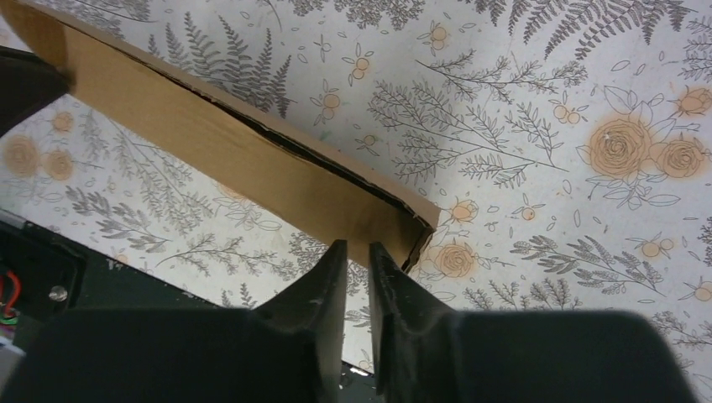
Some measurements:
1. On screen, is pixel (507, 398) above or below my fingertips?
below
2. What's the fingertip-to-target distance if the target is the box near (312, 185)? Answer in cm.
3.4 centimeters
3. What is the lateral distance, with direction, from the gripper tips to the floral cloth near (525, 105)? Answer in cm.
right: 12.2 centimeters
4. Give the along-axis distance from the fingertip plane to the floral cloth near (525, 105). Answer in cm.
14.5 centimeters
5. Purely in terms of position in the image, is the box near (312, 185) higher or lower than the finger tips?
higher
